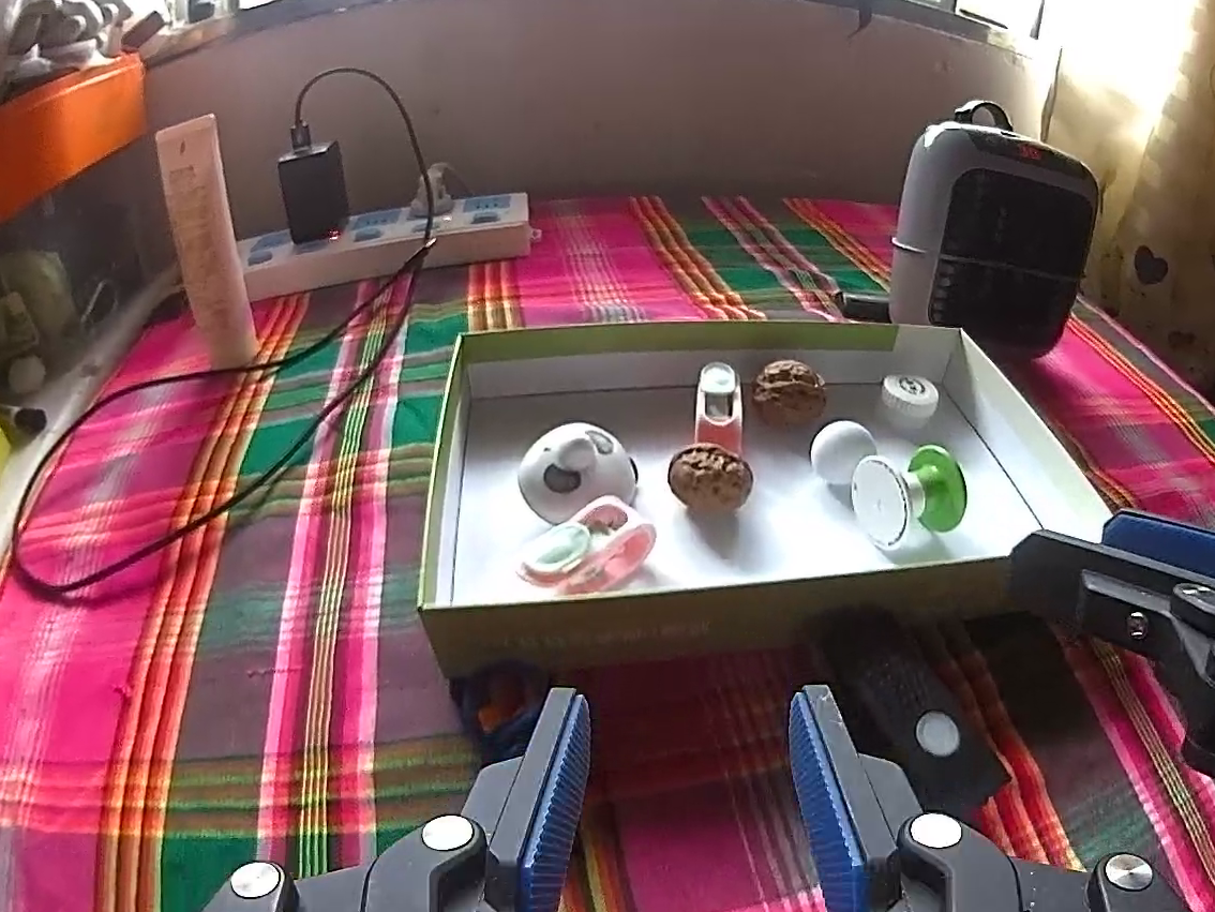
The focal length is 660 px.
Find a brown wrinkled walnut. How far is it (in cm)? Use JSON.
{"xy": [708, 479], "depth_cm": 22.6}
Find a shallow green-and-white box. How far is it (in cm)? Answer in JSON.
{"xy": [797, 532], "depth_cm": 24.1}
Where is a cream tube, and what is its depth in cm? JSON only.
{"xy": [191, 164], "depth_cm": 22.0}
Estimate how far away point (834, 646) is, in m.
0.185
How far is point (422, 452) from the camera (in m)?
0.257
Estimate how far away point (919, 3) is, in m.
0.476
